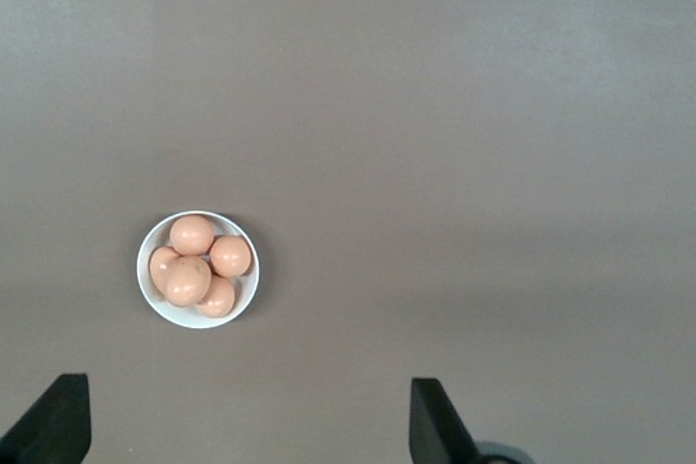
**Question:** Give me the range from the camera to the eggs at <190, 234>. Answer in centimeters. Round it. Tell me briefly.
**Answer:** Looks like 52 cm.

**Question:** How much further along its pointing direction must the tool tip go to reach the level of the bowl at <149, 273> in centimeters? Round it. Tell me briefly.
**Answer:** The bowl at <149, 273>: 38 cm.

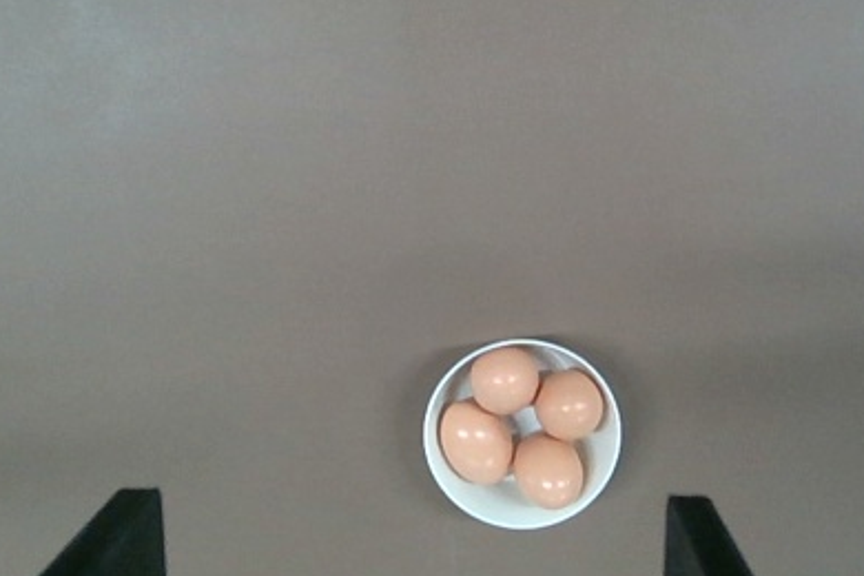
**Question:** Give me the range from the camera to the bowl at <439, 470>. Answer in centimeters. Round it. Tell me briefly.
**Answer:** Looks like 52 cm.

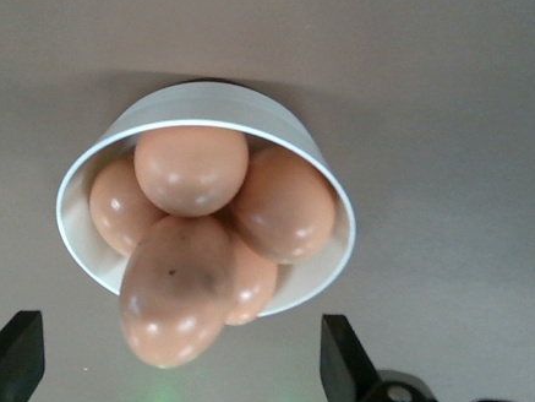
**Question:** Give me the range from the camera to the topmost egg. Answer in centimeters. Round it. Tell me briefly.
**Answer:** Looks like 16 cm.

